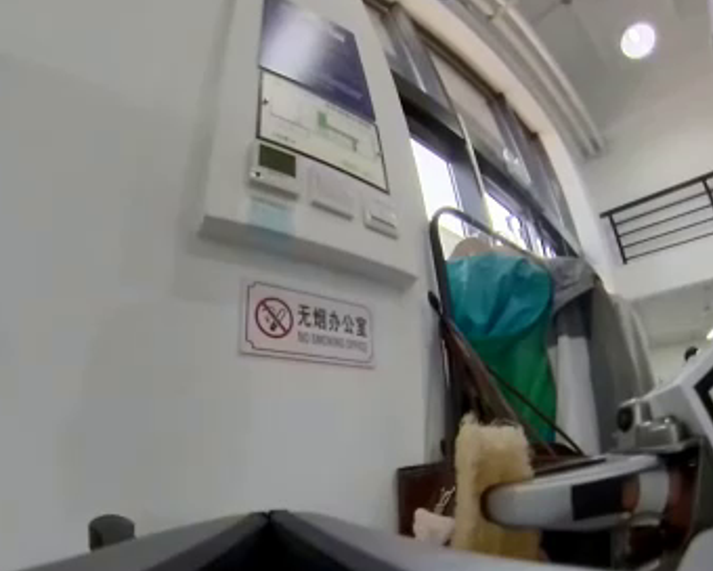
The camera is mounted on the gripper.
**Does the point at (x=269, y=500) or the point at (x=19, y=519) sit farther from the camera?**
point at (x=269, y=500)

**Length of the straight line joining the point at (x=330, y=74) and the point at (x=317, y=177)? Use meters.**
0.367

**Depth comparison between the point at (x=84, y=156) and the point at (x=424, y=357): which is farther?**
point at (x=424, y=357)

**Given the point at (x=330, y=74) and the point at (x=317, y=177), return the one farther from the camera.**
point at (x=330, y=74)

